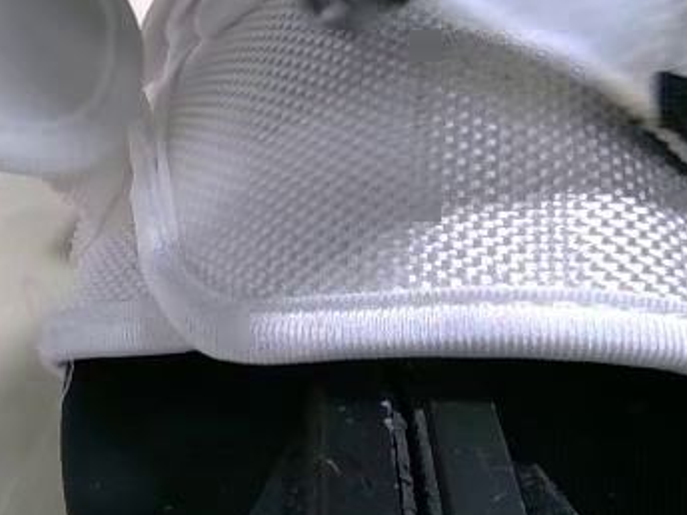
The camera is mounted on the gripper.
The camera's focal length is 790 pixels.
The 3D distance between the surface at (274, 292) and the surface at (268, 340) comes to 0.5 centimetres.
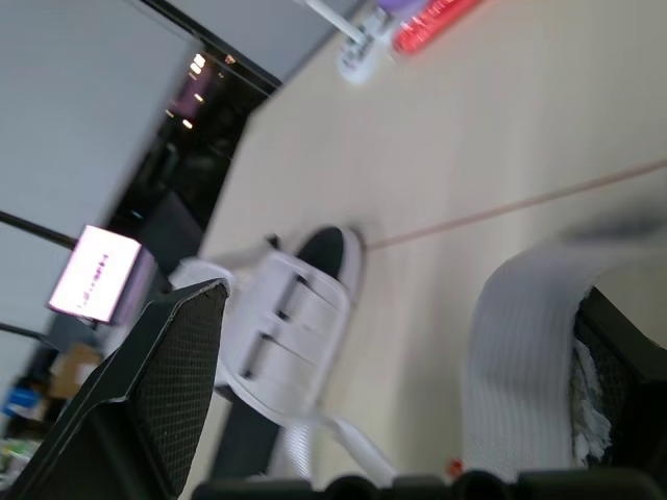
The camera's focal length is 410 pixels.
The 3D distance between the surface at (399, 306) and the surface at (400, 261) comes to 3.4 centimetres.
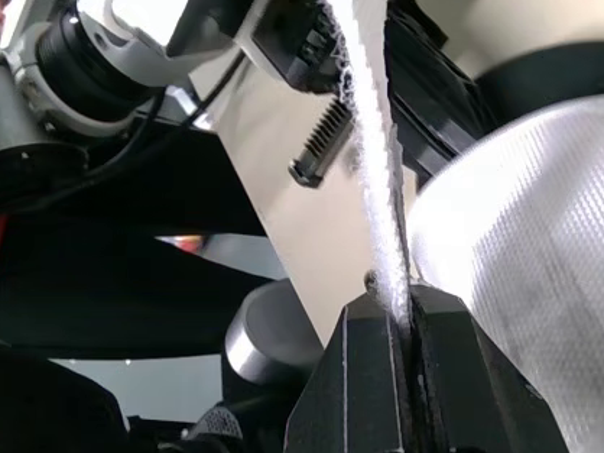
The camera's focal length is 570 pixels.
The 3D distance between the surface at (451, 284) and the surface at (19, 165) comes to 25.3 centimetres.
